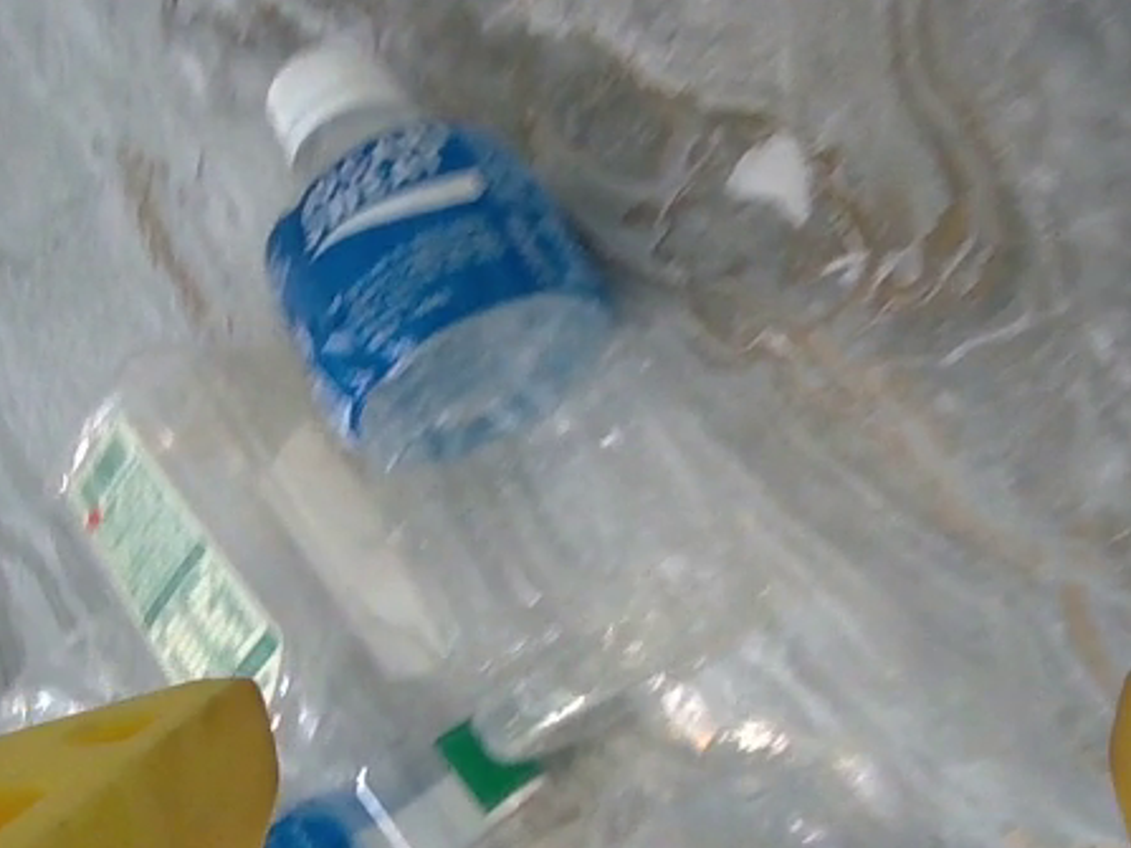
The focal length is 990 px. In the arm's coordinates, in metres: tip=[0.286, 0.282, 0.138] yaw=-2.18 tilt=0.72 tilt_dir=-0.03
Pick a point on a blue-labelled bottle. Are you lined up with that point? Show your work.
Blue-labelled bottle: pixel (441, 294)
Where the gripper would land if it went straight down: (951, 593)
Gap right in the picture: about -0.081 m
Gap up in the picture: about 0.060 m
Picture right, in the arm's axes = (cos(yaw), sin(yaw)) = (cos(-2.18), sin(-2.18)) = (-0.572, -0.820)
Picture up, in the arm's axes = (-sin(yaw), cos(yaw)) = (0.820, -0.572)
Move = gap right * picture right + gap up * picture up = -0.081 * (-0.572, -0.820) + 0.060 * (0.820, -0.572) = (0.096, 0.032) m
New position = tip + move = (0.286, 0.282) + (0.096, 0.032) = (0.382, 0.314) m
Distance to move = sqrt(0.096^2 + 0.032^2) = 0.101 m
Lined up (within 0.02 m)? 0.101 >= 0.02, so no
